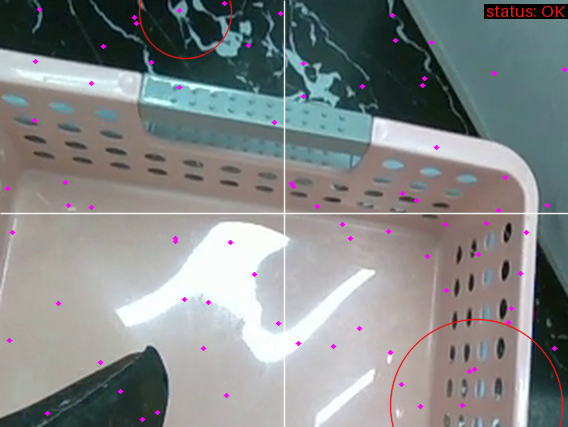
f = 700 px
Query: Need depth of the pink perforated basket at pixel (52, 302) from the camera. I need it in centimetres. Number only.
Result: 30.7
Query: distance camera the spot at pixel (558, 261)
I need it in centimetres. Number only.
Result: 35.5
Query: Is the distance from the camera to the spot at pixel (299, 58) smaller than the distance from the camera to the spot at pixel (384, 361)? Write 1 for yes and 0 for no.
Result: 0
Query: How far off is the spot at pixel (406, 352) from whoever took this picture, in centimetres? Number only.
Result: 31.8
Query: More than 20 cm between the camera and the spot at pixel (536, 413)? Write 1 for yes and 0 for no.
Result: 1
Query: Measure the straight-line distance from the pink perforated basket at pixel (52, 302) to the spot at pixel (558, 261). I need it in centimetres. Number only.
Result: 24.6
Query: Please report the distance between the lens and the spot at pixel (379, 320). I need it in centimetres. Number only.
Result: 32.0
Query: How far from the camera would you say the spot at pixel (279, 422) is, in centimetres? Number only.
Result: 30.6
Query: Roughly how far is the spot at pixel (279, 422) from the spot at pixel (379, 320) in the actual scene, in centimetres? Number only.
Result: 6.5
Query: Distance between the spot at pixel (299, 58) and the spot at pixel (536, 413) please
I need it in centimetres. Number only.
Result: 22.8
